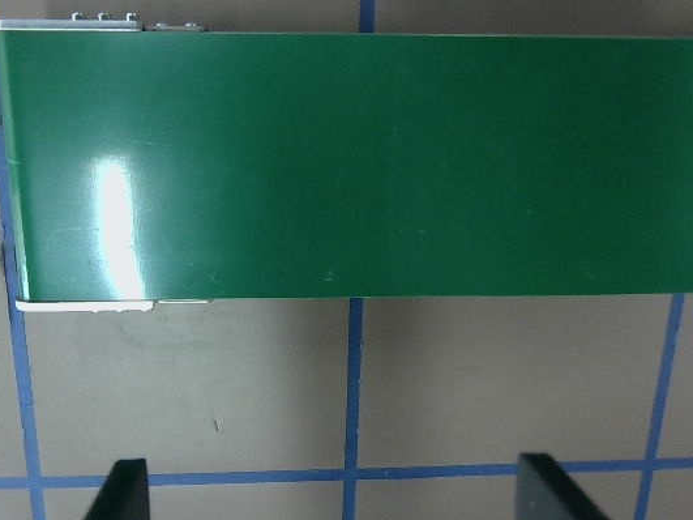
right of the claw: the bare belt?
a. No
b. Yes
b
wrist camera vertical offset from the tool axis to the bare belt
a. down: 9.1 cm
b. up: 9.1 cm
b
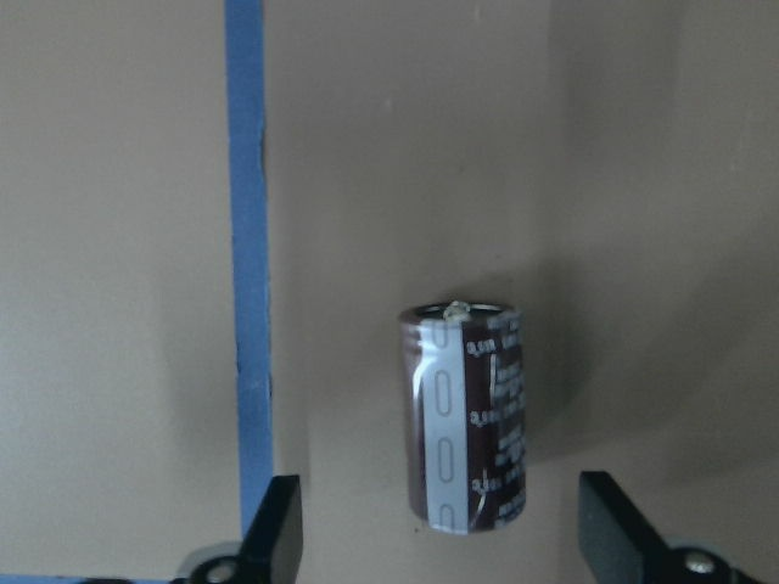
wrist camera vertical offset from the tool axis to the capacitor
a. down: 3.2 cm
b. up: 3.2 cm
b
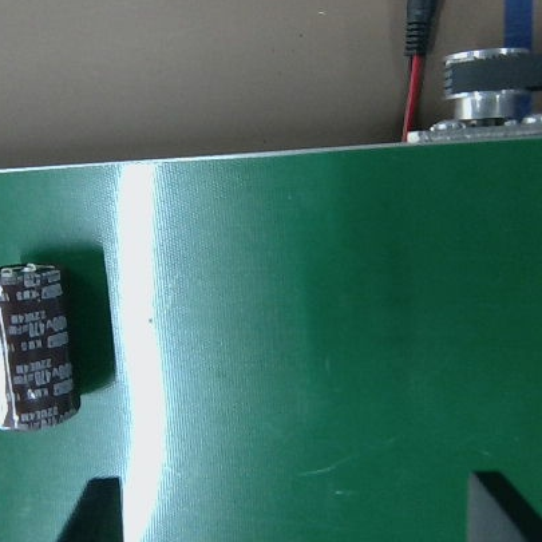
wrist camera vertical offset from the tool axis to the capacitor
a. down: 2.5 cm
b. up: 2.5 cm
b
